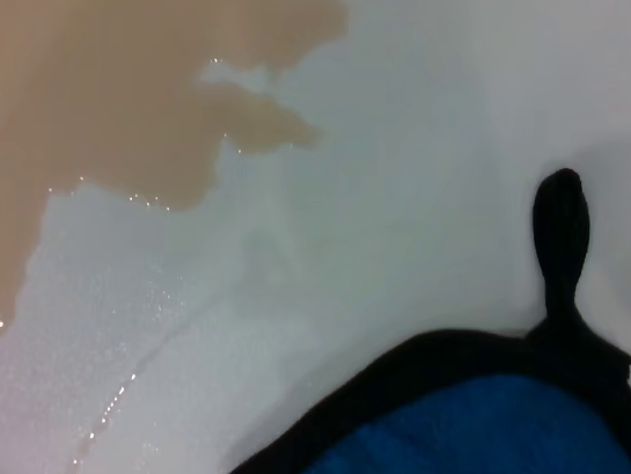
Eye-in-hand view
i need the depth for the point seen at (115,396)
Roughly is fine. Answer: 229 millimetres
Measure how far the point seen at (115,396) and the surface at (212,214) are from each other. Roughly is fine. Answer: 67 millimetres
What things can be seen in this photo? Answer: brown liquid, white surface, blue cloth item with black edging and loop
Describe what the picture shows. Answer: A murky brown puddle spreads over a wet white surface at the upper left, while a blue fabric item with a black border and a black loop lies at the lower right.
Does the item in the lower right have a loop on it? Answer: Yes, a black one.
